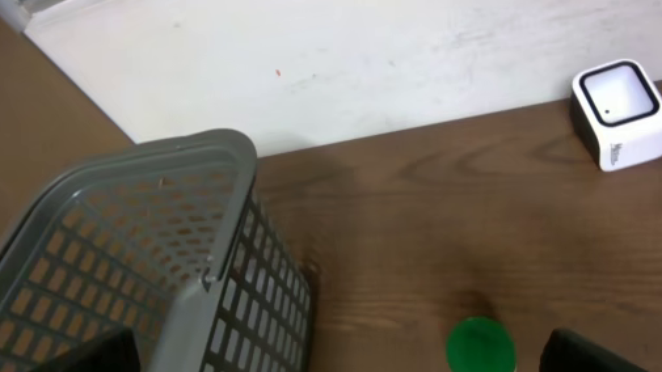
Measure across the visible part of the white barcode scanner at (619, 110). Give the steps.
Real size ≈ 13.5 cm
Edges: (604, 64), (636, 162)
Apparent size = √((636 − 604)² + (162 − 64)²) = 103 px
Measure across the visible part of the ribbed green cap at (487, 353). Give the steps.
Real size ≈ 6.2 cm
Edges: (447, 353), (514, 353)
Apparent size = 514 − 447 = 67 px
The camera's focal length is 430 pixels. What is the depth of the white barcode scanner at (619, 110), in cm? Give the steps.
Depth = focal length × real size ÷ apparent size = 430 × 13.5 ÷ 103 = 56.4 cm
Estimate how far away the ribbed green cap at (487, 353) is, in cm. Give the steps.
Depth = focal length × real size ÷ apparent size = 430 × 6.2 ÷ 67 = 39.8 cm
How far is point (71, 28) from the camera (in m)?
0.647
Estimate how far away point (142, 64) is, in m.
0.690
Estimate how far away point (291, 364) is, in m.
0.483
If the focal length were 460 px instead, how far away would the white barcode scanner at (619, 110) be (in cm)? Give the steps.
Depth = focal length × real size ÷ apparent size = 460 × 13.5 ÷ 103 = 60.3 cm
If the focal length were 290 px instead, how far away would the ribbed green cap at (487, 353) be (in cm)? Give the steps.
Depth = focal length × real size ÷ apparent size = 290 × 6.2 ÷ 67 = 26.8 cm
